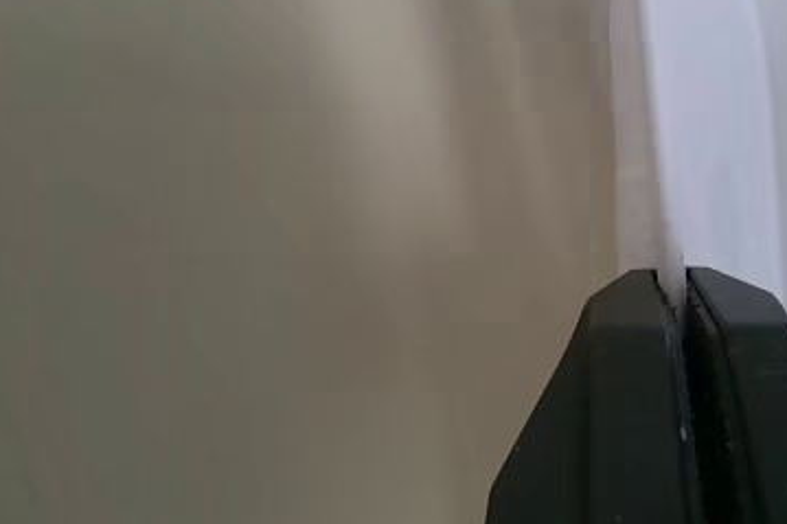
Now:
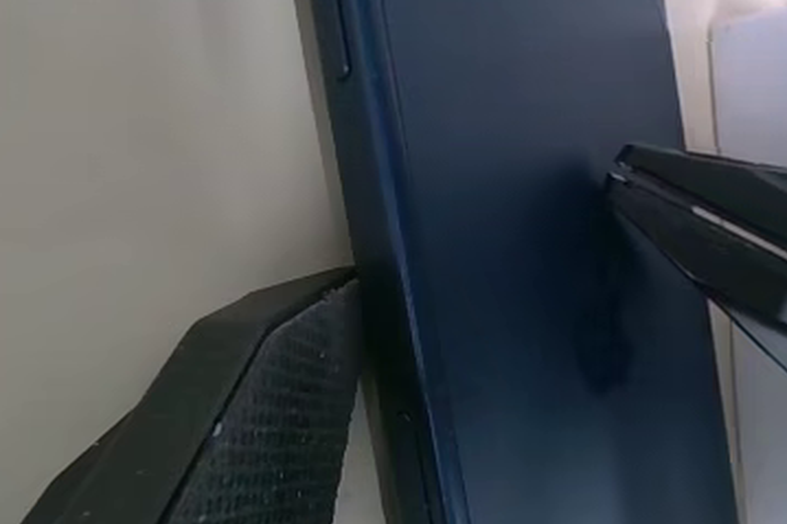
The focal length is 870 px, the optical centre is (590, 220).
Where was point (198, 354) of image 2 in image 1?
on the gripper
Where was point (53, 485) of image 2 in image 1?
on the gripper
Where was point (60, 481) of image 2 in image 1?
on the gripper
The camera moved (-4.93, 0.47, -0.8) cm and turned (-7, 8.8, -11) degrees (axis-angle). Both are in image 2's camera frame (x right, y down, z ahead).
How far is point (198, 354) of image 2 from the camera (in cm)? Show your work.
Match in image 1: it moves with the camera, so can't triangulate
Depth ≈ 7.0 cm
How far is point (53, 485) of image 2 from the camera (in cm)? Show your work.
Match in image 1: it moves with the camera, so can't triangulate
Depth ≈ 6.1 cm
